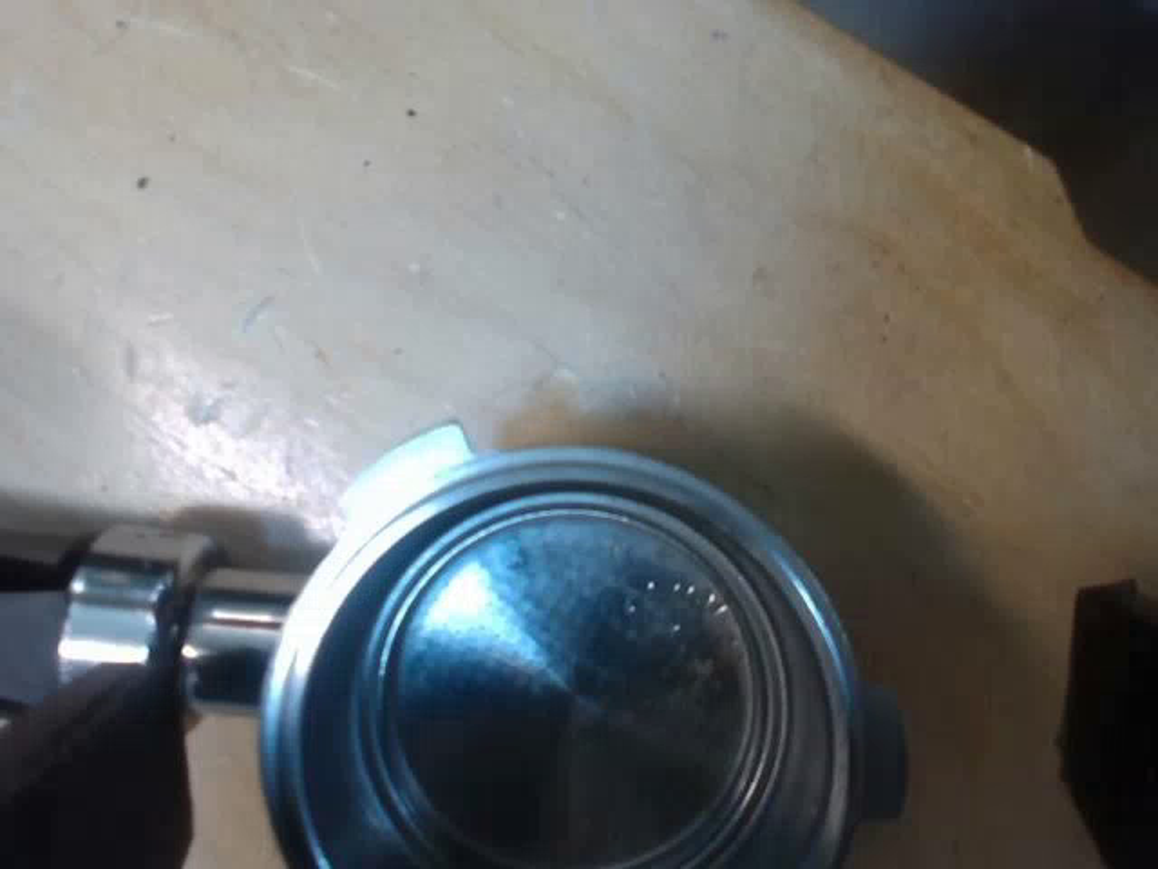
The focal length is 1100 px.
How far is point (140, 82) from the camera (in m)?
0.144
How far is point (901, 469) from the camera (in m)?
0.138
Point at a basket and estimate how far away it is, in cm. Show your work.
Position in the image: (561, 670)
Opposite edges: (274, 648), (847, 648)
Size in pixels = 847 - 274 = 573 px
True size ≈ 5.2 cm
Distance from the camera = focal length · true size / size in pixels = 1100 · 5.2 / 573 = 10.0 cm
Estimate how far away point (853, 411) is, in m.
0.138
